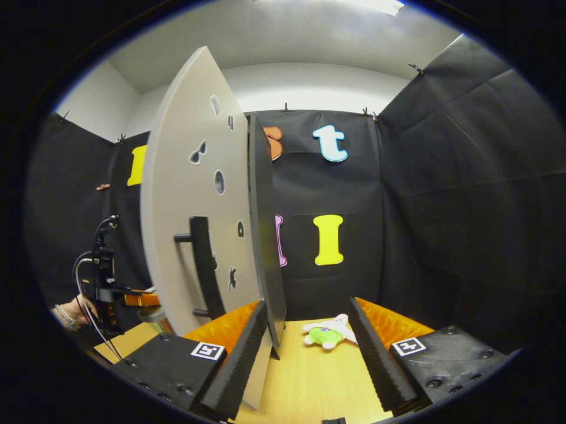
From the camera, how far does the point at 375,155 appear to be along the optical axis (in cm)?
100.5

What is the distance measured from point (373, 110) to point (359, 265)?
1.21 metres

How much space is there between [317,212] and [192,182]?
83.4 cm

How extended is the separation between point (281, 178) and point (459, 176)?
2.775ft

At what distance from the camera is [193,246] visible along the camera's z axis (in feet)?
0.54

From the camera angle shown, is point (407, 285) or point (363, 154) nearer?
point (407, 285)

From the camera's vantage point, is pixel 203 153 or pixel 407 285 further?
pixel 407 285

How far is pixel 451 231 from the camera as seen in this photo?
0.50m

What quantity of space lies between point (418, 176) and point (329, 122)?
26.16 inches

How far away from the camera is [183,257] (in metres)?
0.18

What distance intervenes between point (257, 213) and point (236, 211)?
11.1 cm

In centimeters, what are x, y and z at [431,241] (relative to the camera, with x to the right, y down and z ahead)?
(62.2, 14.0, 60.3)

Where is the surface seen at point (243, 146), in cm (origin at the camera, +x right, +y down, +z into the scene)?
(-10.6, -19.0, 45.5)

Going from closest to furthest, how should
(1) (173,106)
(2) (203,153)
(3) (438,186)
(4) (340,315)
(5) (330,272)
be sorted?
1. (1) (173,106)
2. (2) (203,153)
3. (3) (438,186)
4. (4) (340,315)
5. (5) (330,272)

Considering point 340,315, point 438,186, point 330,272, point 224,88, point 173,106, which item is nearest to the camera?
point 173,106

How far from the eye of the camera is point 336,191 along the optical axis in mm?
998

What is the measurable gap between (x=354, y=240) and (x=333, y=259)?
0.552 ft

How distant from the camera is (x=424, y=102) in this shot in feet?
1.77

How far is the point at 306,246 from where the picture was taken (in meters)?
0.98

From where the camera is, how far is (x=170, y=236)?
160 mm

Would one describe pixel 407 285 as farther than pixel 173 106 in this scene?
Yes

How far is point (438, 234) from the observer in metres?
0.57

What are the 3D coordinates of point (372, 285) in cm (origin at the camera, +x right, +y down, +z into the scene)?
(52.5, 50.5, 95.6)
